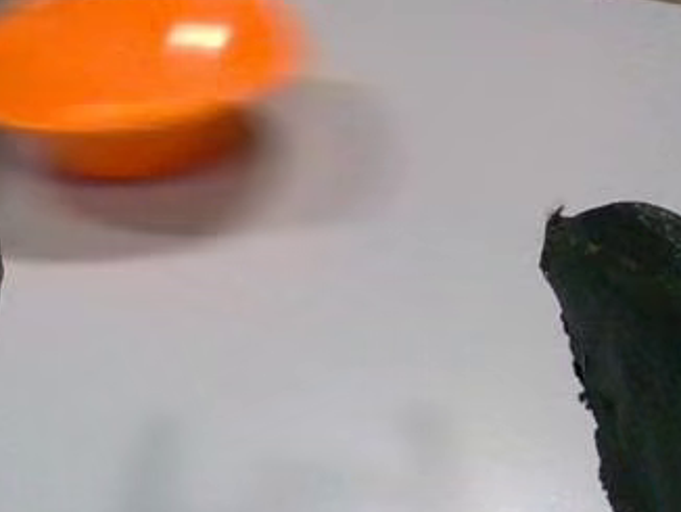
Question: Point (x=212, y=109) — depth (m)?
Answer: Its depth is about 0.367 m.

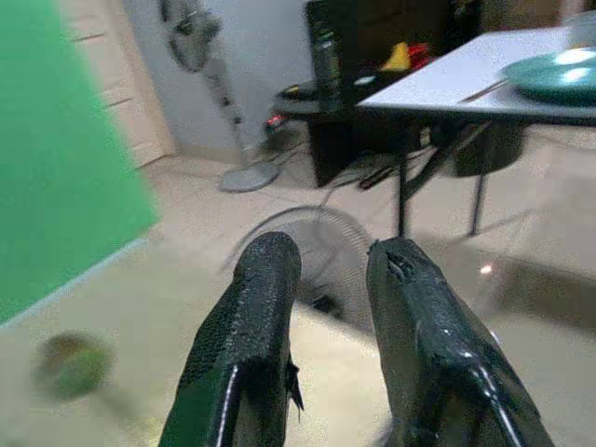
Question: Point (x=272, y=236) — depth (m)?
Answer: Its depth is about 0.095 m.

